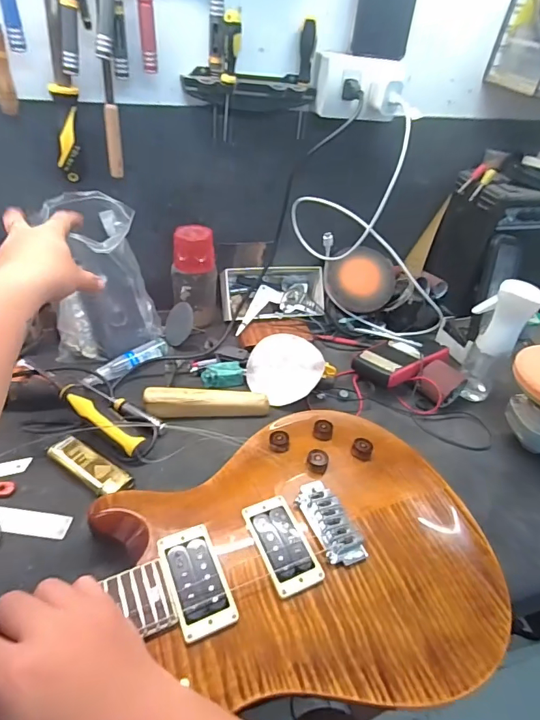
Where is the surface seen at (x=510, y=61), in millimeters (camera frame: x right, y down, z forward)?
(373, -462, 675)

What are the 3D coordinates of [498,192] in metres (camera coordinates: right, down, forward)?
(0.356, -0.261, 0.679)

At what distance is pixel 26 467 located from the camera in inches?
20.61

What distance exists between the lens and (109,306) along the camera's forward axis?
0.673 meters

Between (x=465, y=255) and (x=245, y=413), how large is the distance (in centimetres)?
48.1

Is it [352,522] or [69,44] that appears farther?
[69,44]

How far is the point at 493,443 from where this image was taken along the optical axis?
627 mm

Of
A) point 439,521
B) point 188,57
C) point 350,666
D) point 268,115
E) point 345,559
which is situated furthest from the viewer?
point 268,115

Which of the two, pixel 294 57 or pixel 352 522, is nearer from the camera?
pixel 352 522

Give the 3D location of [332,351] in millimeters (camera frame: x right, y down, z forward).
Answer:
(108, -14, 749)

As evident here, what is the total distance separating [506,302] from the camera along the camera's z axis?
601mm

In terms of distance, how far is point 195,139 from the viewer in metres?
0.669

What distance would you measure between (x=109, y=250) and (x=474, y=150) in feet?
2.101

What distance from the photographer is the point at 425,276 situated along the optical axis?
821mm

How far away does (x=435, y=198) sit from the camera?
2.707 feet

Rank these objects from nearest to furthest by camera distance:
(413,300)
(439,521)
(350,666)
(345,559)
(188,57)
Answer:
(350,666) → (345,559) → (439,521) → (188,57) → (413,300)

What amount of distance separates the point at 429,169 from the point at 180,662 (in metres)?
0.838

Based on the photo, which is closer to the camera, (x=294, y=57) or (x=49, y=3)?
(x=49, y=3)

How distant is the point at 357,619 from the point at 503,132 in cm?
77.1

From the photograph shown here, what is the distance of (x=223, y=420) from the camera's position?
607 mm

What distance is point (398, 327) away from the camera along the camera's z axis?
0.787 m

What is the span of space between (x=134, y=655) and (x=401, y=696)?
0.216m

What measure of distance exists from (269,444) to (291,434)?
35 millimetres
